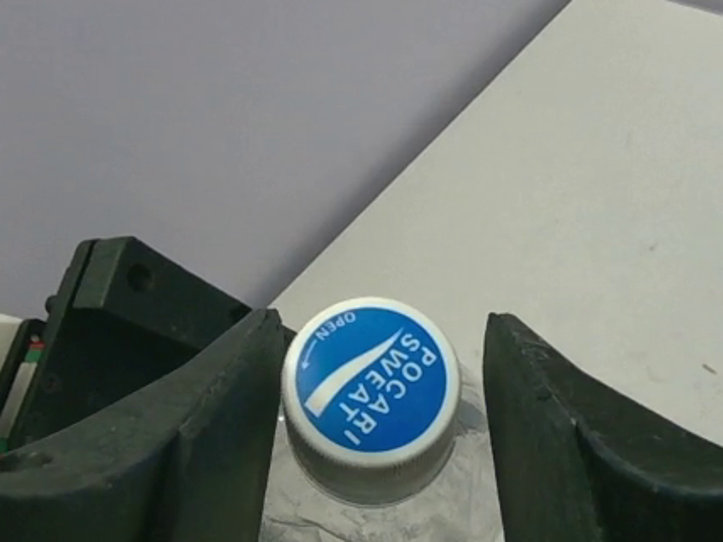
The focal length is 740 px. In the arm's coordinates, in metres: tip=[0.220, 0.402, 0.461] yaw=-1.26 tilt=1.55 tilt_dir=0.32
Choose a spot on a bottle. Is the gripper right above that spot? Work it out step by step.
Bottle: at (362, 346)
Spot straight below the gripper: below the image
Gap right in the image ≈ 0.006 m
Gap up in the image ≈ -0.019 m (measured parallel to the ground, though from here the point appears above the landing spot)
Image right, in the arm's axes = (cos(yaw), sin(yaw)) = (cos(-1.26), sin(-1.26)) = (0.306, -0.952)
Image up, in the arm's axes = (-sin(yaw), cos(yaw)) = (0.952, 0.306)
Move = gap right · image right + gap up · image up = 0.006 · (0.306, -0.952) + (-0.019) · (0.952, 0.306) = (-0.016, -0.012) m
Goal = tip + move = (0.220, 0.402) + (-0.016, -0.012) = (0.204, 0.390) m
Length of the move = √((-0.016)² + (-0.012)²) = 0.02000 m
Lined up (within 0.02 m)? 0.02000 ≥ 0.02, so no
